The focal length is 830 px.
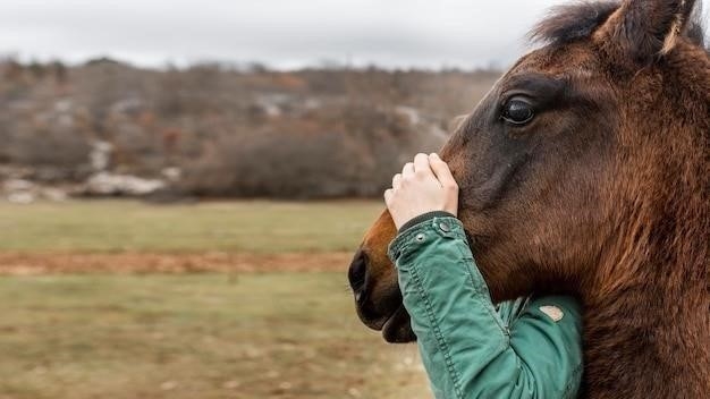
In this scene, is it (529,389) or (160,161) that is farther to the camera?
(160,161)

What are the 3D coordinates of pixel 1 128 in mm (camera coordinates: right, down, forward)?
(-31658, -6352, 74375)

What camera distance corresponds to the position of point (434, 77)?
1541cm

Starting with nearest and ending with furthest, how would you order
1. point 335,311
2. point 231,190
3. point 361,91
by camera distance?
point 335,311 < point 361,91 < point 231,190

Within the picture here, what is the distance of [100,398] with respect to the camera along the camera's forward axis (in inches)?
384

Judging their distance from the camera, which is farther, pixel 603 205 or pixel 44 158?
pixel 44 158

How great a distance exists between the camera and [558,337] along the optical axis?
2234 mm

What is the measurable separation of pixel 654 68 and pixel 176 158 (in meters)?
76.2

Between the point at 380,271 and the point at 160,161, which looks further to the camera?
the point at 160,161

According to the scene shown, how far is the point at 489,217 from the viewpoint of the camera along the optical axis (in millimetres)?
2330

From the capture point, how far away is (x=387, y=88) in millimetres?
17531

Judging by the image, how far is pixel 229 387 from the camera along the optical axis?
33.5 ft

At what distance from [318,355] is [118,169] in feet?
215

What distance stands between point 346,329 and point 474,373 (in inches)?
485

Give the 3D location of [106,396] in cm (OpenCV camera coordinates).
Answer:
(-295, 233, 984)

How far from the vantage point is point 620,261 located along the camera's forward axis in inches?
89.7

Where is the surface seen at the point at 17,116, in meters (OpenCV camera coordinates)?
(-31.43, -7.76, 77.31)

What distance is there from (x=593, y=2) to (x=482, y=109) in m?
0.50

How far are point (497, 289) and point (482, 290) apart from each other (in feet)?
0.88

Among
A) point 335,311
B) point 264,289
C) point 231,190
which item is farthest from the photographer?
point 231,190

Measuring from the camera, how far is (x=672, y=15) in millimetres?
2240

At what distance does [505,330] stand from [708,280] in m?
0.57

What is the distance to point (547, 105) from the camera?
90.7 inches
